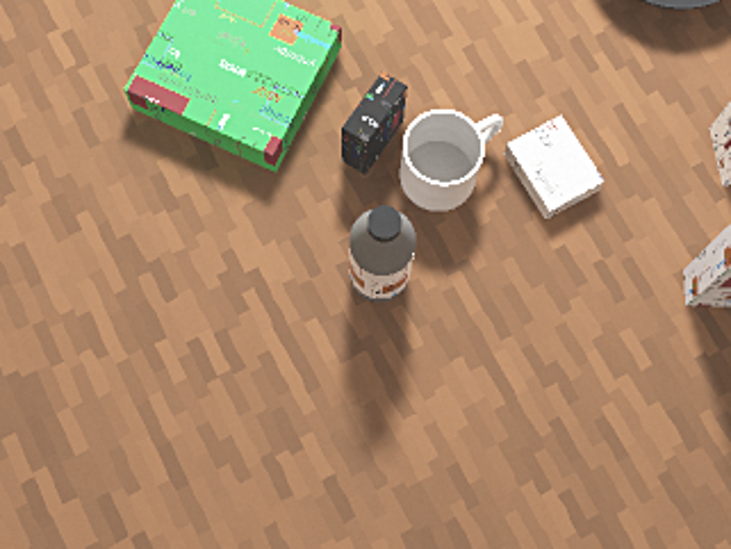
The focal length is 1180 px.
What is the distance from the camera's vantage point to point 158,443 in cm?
114.5

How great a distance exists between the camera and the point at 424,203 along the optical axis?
1.20m

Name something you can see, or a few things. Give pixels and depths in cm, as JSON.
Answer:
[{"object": "bottle", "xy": [381, 253], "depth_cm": 105.2}, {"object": "box", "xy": [235, 67], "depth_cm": 119.6}]

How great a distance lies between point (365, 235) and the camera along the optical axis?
105.0cm

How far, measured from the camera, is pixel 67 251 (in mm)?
1193

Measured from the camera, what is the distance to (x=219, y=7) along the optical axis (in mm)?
1214

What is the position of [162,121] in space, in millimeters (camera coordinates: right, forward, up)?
(-210, 1229, 159)

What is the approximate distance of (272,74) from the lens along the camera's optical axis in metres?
1.20

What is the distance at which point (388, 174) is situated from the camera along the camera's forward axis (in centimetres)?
121.9

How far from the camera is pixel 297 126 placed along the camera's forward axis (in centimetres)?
121.9
